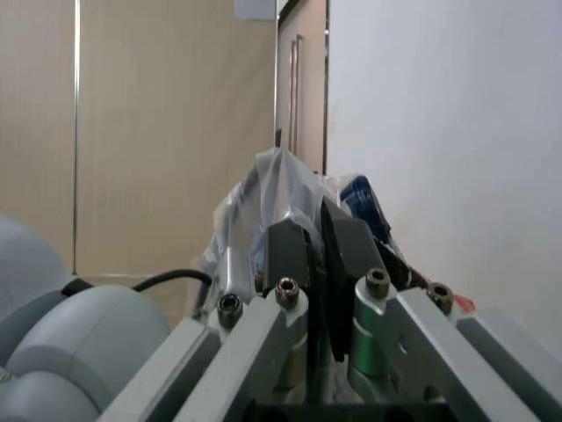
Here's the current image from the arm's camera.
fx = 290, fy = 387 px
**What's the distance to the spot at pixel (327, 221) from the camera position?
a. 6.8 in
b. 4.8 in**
b. 4.8 in

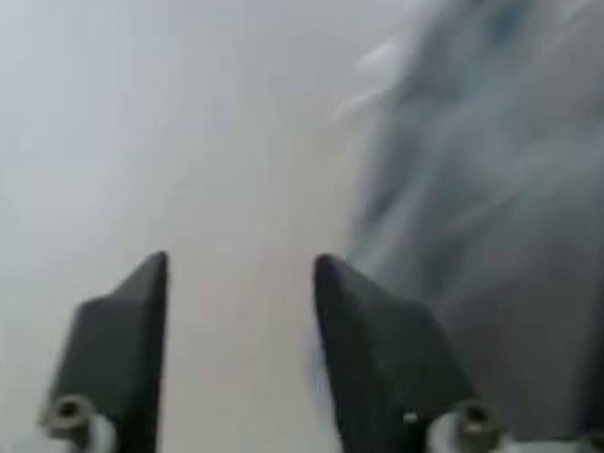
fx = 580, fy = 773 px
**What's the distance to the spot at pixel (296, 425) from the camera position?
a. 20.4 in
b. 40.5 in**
a. 20.4 in

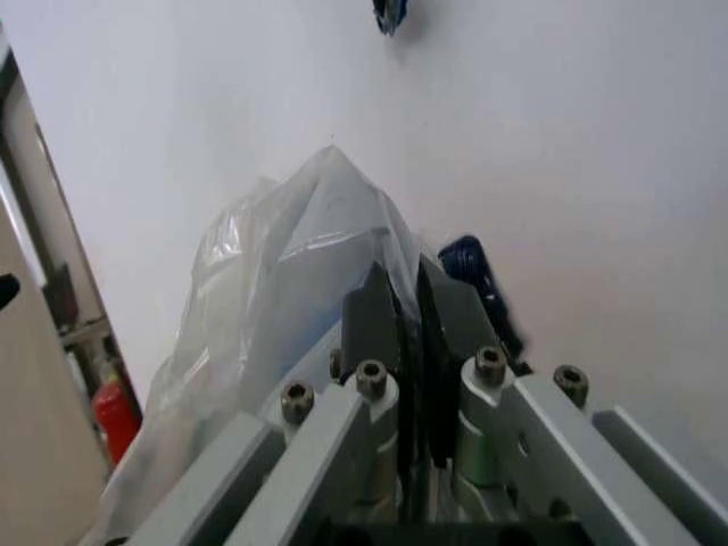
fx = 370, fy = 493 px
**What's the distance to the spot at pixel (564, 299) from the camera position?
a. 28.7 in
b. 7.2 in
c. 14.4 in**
c. 14.4 in

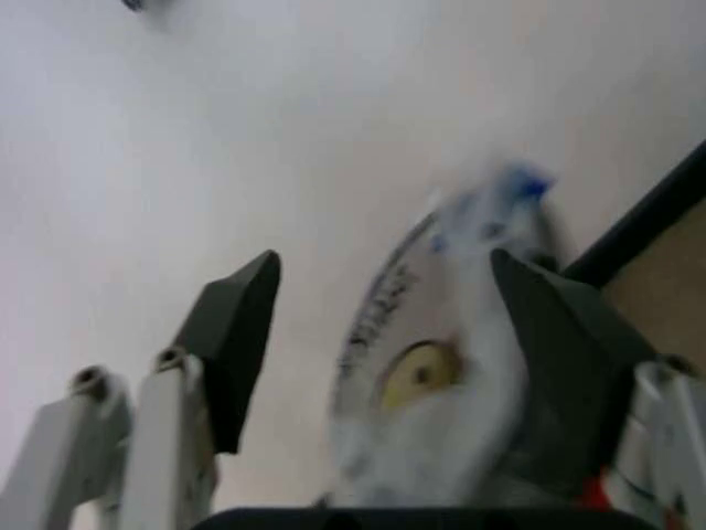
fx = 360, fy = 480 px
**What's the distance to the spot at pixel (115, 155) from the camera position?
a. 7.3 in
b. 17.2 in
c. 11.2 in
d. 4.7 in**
b. 17.2 in

